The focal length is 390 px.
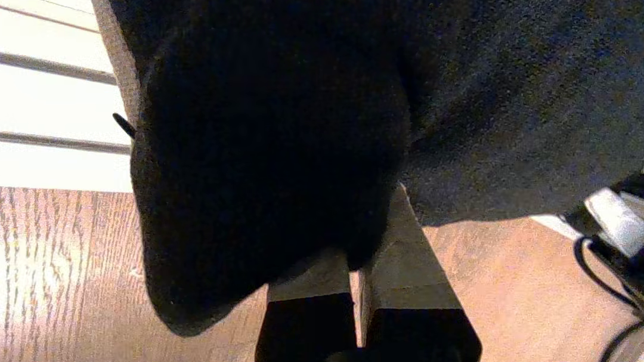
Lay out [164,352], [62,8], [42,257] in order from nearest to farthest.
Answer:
[62,8], [42,257], [164,352]

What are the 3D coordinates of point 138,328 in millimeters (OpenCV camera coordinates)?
(-200, 160, 412)

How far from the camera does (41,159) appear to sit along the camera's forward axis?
0.21 metres

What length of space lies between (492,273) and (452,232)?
0.19 metres

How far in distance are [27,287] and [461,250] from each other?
553 mm

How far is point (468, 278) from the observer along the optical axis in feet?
2.19

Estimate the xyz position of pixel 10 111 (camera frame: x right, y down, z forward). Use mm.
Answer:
(-164, -37, 196)

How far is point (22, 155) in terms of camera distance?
8.11 inches

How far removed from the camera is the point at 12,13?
0.19 m

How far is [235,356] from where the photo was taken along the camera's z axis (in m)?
0.51

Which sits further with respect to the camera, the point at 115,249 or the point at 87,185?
the point at 115,249

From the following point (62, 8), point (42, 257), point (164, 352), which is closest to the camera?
point (62, 8)

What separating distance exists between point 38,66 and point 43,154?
4.8 cm

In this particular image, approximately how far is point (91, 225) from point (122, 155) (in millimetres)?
157

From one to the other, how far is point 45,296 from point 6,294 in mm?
29

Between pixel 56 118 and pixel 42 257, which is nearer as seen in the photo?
pixel 56 118

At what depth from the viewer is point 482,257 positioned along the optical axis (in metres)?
0.65

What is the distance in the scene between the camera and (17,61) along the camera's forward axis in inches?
7.58

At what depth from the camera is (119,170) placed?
0.23m

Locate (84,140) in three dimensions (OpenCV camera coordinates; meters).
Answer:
(-0.138, -0.024, 0.219)

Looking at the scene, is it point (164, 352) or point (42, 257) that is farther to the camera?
point (164, 352)

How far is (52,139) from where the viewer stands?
21.1 cm

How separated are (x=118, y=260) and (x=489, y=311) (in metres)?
0.68
